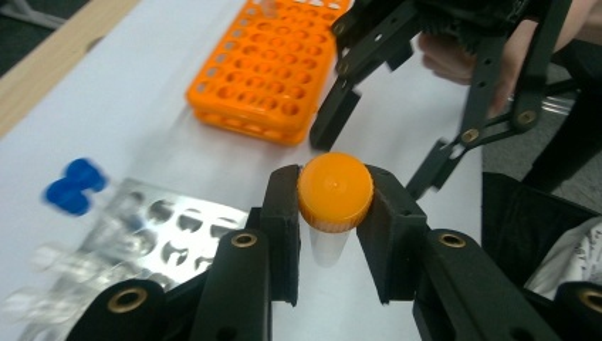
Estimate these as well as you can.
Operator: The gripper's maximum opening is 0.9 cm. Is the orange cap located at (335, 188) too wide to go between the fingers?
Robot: yes
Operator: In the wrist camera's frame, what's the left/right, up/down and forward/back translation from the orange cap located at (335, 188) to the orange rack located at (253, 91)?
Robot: left by 5.8 cm, up by 8.4 cm, forward by 21.9 cm
